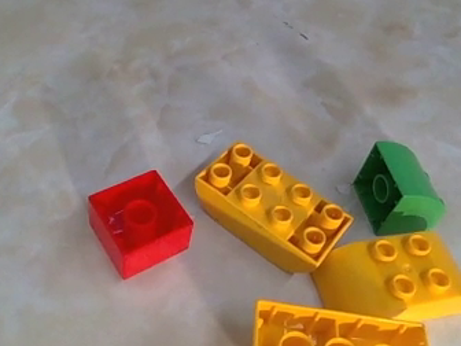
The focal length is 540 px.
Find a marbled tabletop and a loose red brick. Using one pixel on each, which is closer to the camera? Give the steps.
Marbled tabletop: at (34, 29), depth: about 31.7 cm
Loose red brick: at (139, 224), depth: about 21.8 cm
Depths: 21.8 < 31.7
Closer to the camera: loose red brick
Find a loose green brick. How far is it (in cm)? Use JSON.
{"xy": [397, 187], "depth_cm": 23.4}
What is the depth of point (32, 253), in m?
0.22
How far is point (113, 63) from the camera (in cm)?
30.6
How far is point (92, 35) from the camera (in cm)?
32.1
